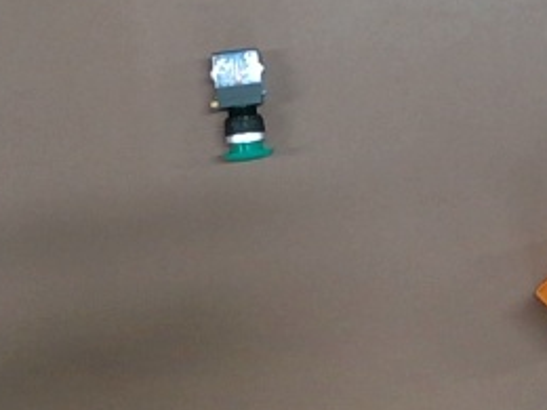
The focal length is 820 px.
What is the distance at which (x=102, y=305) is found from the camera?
637 mm

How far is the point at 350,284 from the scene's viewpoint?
628 millimetres

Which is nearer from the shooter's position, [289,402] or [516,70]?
[516,70]

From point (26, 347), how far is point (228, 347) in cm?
15.9

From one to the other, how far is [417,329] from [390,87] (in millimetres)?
187

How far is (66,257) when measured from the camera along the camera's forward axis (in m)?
0.631

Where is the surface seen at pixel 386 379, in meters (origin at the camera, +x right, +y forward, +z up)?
(0.088, 0.640, -0.136)

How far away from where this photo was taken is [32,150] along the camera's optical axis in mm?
617

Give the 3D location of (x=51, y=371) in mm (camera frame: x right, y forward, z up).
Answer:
(-175, 647, -131)

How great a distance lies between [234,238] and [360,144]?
120mm

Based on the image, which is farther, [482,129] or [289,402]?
[289,402]

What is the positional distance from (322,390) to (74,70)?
311mm

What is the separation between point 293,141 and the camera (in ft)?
2.001

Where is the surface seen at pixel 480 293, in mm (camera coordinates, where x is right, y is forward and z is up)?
(159, 626, -67)

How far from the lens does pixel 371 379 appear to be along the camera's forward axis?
64.1cm

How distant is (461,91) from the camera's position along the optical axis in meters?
0.599

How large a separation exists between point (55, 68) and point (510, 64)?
33.7 centimetres

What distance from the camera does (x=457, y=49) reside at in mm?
593

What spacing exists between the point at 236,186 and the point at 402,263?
0.459ft

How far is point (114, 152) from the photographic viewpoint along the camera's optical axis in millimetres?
616
